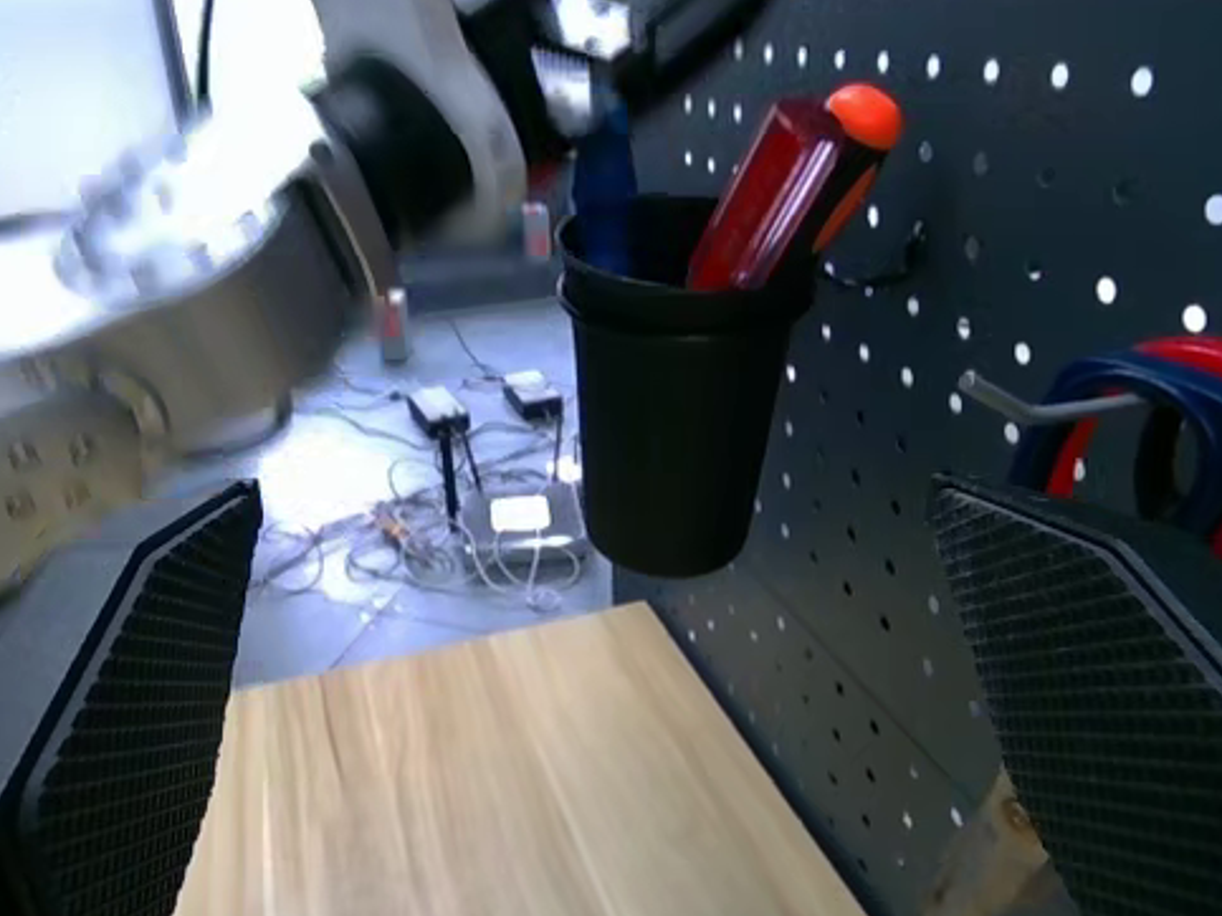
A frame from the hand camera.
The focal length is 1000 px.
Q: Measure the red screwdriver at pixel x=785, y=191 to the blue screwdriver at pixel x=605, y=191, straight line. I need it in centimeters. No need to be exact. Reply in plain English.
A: The estimated distance from the blue screwdriver at pixel x=605, y=191 to the red screwdriver at pixel x=785, y=191 is 5 cm.
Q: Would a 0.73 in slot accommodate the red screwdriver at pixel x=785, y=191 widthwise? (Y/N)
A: N
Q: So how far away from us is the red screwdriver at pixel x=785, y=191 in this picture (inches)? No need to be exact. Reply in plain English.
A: From where the picture was taken, the red screwdriver at pixel x=785, y=191 is about 10 in away.
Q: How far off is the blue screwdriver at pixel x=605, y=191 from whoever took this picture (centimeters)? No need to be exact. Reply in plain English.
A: From where the picture was taken, the blue screwdriver at pixel x=605, y=191 is about 29 cm away.
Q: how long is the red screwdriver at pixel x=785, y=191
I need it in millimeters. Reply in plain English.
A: The longest measurement of the red screwdriver at pixel x=785, y=191 is around 61 mm.
